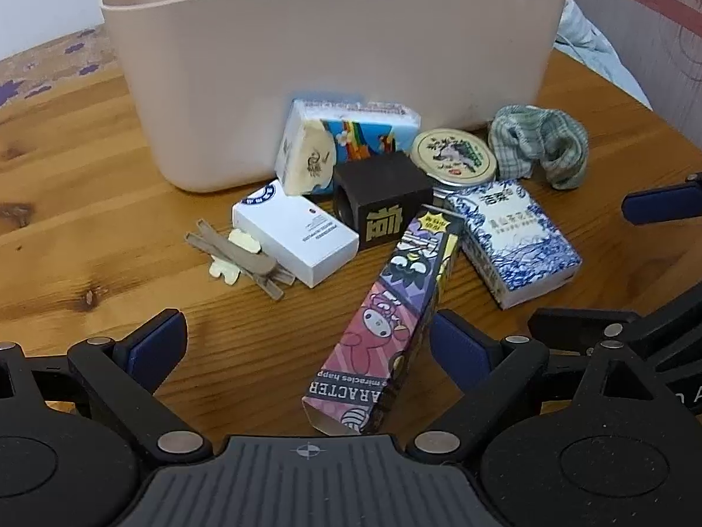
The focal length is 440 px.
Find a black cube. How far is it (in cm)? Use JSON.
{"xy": [380, 193], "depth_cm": 20.2}
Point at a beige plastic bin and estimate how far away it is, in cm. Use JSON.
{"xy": [438, 21], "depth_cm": 20.3}
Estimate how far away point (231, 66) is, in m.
0.191
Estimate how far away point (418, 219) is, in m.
0.199
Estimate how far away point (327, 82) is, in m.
0.211
